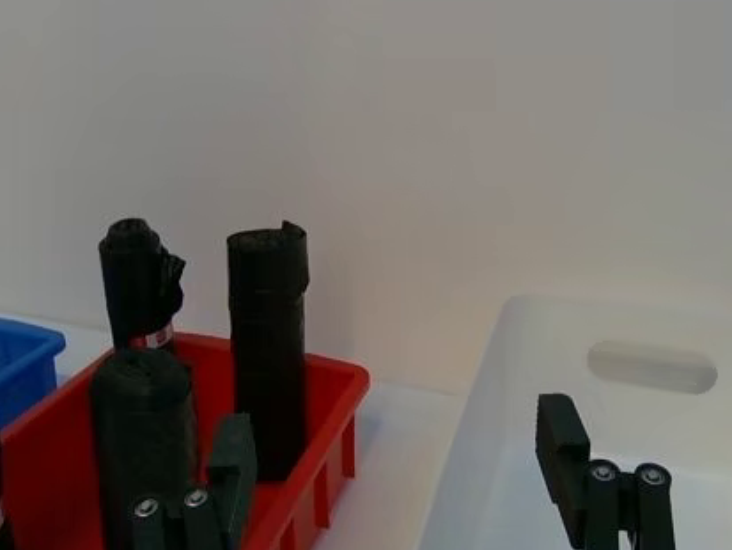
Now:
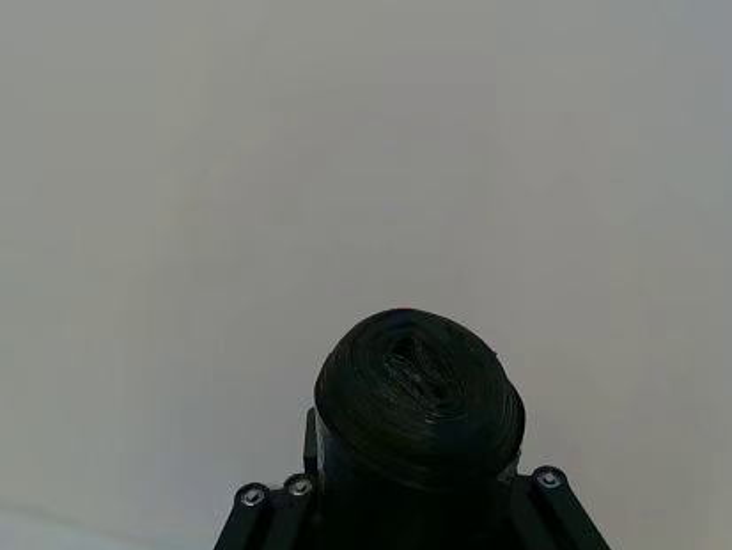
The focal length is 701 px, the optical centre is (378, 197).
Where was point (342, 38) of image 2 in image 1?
out of view
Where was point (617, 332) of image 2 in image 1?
[408, 120]
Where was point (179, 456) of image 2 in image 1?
[67, 241]
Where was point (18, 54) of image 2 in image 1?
out of view
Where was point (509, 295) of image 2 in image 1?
[330, 92]
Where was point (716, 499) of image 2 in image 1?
[474, 245]
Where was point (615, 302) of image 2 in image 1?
[407, 96]
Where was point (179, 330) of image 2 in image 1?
[65, 131]
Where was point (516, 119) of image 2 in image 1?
out of view
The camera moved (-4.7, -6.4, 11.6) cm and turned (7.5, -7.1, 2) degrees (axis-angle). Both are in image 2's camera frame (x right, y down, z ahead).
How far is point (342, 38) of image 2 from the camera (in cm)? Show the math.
Same point in image 1: out of view, so can't triangulate
Depth by eye ~ 41.0 cm
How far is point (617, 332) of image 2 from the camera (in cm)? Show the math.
Same point in image 1: (408, 120)
Lens distortion: small
With the camera's turn undone = (408, 120) rotated by (-7.5, 7.1, -2) degrees = (494, 209)
Parallax in x = 494 - 617 = -123 px
Pixels from centre = 494 - 378 = 116 px
Depth = (focal length * move right - pixels from centre * move ahead) / parallax = (701 * (-4.7) - 116 * 11.6) / (-123) = (-3294.7 - 1345.6) / (-123) = -4640.3 / (-123) = 37.7 cm
